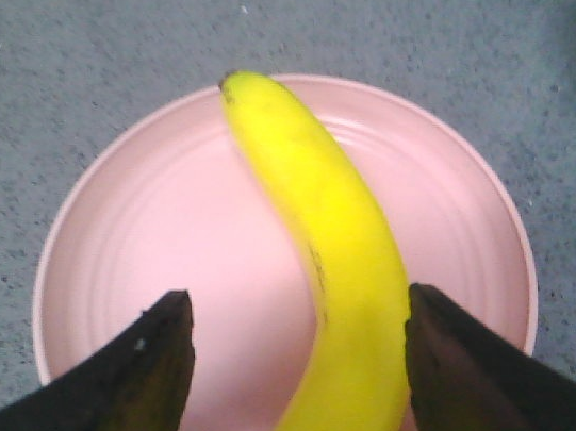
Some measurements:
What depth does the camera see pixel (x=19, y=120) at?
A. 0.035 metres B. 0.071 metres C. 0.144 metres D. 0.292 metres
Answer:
D.
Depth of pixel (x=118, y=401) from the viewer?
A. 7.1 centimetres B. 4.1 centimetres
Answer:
A.
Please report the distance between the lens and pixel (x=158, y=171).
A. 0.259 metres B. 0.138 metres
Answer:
A.
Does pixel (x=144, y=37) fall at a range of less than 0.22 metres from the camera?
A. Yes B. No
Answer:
B.
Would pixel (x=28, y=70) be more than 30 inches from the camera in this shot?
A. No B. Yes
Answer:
A.
